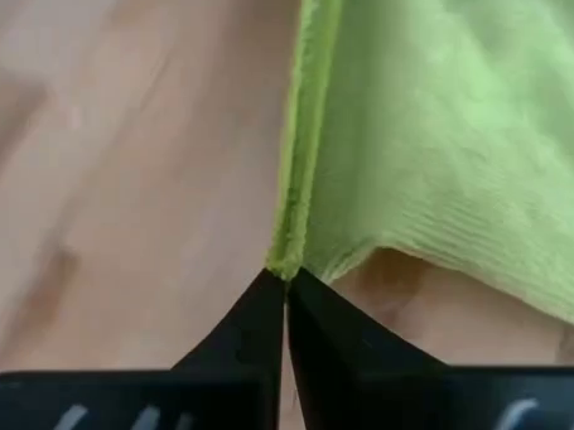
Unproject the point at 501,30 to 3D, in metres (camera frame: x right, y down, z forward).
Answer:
(0.071, -0.062, 0.144)

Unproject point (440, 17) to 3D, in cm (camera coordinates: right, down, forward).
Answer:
(5.2, -6.8, 14.6)

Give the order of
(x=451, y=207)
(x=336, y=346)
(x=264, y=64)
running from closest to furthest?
(x=336, y=346), (x=451, y=207), (x=264, y=64)

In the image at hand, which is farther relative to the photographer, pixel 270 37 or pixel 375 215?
pixel 270 37

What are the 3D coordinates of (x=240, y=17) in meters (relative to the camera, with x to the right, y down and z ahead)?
(-0.020, -0.082, 0.169)

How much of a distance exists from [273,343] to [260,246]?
0.07m

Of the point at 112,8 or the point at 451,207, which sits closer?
the point at 451,207

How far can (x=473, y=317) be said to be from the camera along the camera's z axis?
0.410 ft

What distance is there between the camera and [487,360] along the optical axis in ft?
0.40

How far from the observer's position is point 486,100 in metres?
0.14

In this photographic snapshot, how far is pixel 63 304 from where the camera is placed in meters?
0.13

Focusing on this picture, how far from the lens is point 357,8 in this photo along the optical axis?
0.15 metres

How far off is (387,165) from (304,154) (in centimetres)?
2.7

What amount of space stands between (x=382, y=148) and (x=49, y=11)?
0.541 feet

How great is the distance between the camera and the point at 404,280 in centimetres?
12.9

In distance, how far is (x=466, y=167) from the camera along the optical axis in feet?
0.43

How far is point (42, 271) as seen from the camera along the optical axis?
138 millimetres

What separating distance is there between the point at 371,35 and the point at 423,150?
4.8 centimetres

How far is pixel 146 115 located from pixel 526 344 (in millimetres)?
148

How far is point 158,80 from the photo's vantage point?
0.16 metres

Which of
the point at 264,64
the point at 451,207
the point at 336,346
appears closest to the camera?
the point at 336,346

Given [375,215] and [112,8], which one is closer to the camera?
[375,215]
